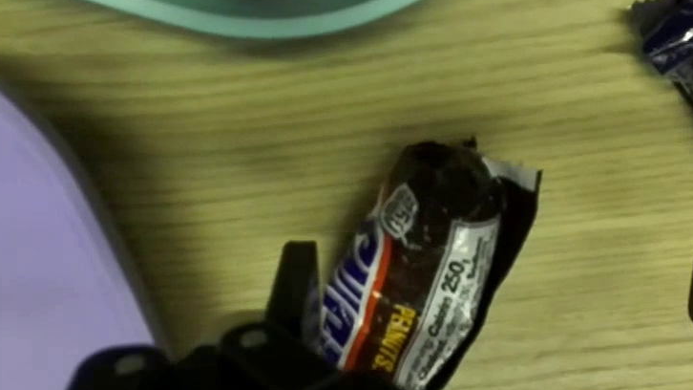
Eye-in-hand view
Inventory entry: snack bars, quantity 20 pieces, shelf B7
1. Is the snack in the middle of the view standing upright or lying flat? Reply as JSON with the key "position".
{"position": "lying flat"}
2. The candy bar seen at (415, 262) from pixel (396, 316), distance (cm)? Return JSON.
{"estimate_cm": 1.3}
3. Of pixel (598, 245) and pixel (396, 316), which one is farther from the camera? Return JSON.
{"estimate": "pixel (598, 245)"}
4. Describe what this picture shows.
A brown-wrapped Snickers bar lies on a wood-grain surface by black gripper parts, with a purple object at the left, a teal rim at the top and part of a dark blue wrapper at the top right.
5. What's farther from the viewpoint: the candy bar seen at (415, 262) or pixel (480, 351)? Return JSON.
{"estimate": "pixel (480, 351)"}
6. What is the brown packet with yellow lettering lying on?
It is lying on a light surface with a wood-grain pattern.
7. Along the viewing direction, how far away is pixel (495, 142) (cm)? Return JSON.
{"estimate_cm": 17.2}
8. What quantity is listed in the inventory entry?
20 pieces
